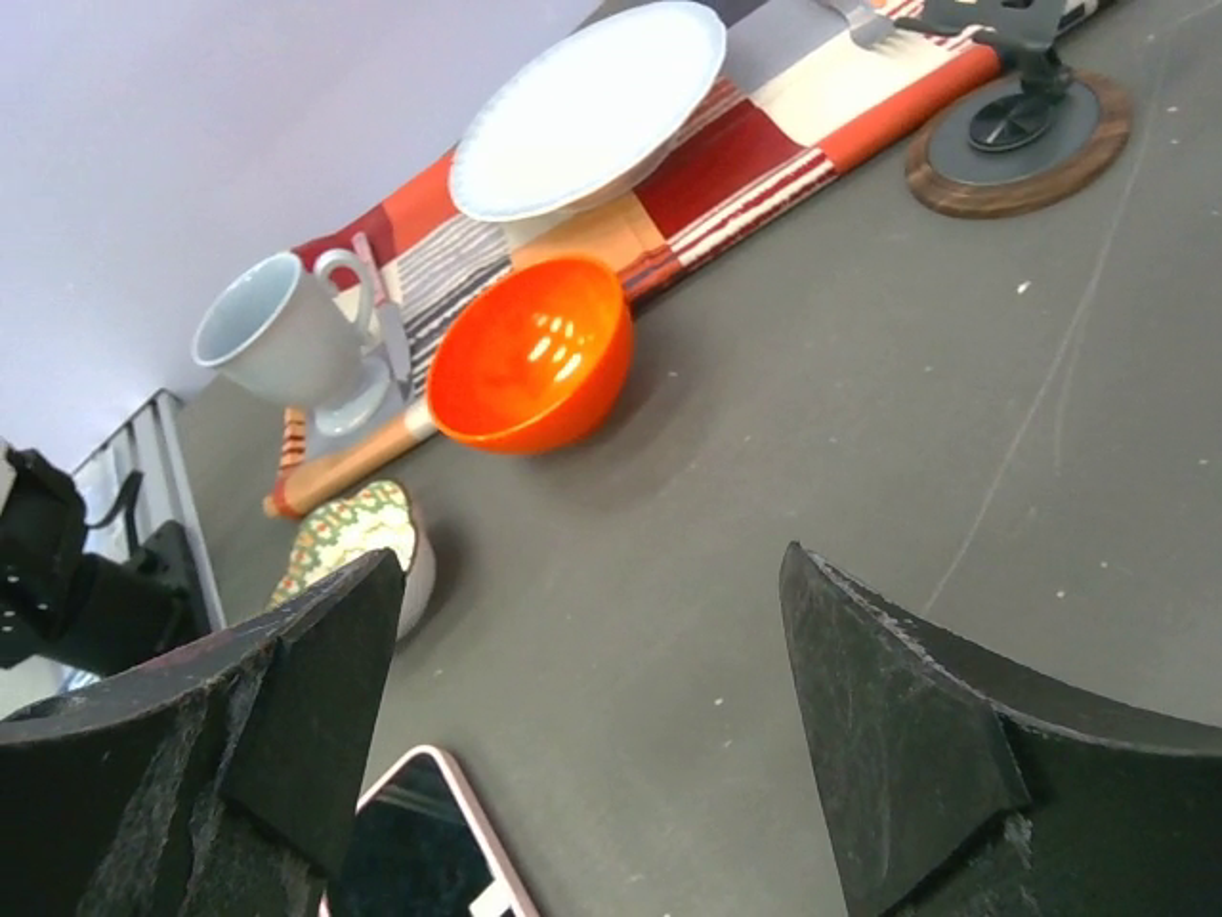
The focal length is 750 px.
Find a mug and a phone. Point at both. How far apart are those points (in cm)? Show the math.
Mug: pixel (273, 333), depth ≈ 42.2 cm
Phone: pixel (426, 854), depth ≈ 29.0 cm
Offset in the image plane ≈ 25.6 cm
Depth offset = 42.2 − 29.0 = 13.2 cm
Total distance = √(offset in the image plane² + depth offset²) = √(25.6² + 13.2²) = 28.8 cm
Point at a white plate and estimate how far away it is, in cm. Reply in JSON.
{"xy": [583, 123], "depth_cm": 53.1}
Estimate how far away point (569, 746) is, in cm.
29.8
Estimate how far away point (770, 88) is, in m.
0.467
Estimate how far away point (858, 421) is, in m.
0.313
